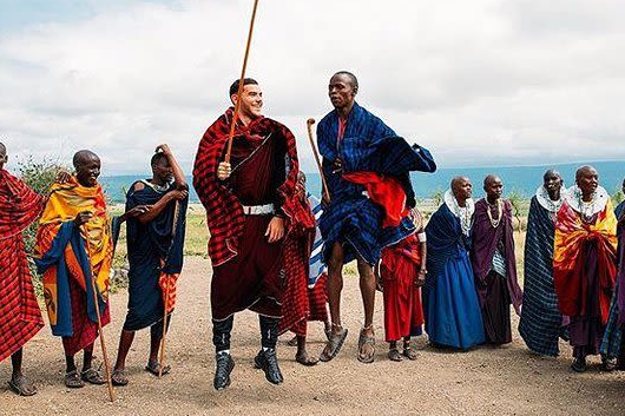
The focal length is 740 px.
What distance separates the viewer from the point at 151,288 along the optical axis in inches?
271

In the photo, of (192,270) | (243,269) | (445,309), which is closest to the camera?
(243,269)

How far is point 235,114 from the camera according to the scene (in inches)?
234

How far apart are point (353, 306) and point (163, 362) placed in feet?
15.7

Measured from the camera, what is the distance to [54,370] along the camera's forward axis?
25.0 feet

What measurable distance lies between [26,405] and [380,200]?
3.64 m

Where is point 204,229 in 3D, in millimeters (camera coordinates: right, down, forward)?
(-5602, 1103, 38678)

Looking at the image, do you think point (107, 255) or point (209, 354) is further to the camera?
point (209, 354)

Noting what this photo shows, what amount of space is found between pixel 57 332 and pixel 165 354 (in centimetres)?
186

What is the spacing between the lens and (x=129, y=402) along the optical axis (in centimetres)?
634

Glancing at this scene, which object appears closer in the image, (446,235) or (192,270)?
(446,235)

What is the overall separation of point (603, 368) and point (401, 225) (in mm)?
2432

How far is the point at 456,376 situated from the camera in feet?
23.2

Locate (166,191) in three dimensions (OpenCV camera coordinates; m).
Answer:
(-1.32, -0.15, 6.75)

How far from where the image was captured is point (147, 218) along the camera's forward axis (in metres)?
6.62

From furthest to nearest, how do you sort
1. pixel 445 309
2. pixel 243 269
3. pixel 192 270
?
pixel 192 270, pixel 445 309, pixel 243 269

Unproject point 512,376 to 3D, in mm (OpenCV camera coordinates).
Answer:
(1936, 1634, 7054)

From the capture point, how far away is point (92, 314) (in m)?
6.74

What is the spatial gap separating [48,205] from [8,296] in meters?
0.86

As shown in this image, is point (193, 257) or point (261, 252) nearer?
point (261, 252)

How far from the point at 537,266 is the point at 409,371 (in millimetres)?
1886

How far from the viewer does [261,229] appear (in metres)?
6.18

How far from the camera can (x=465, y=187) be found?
8176 mm
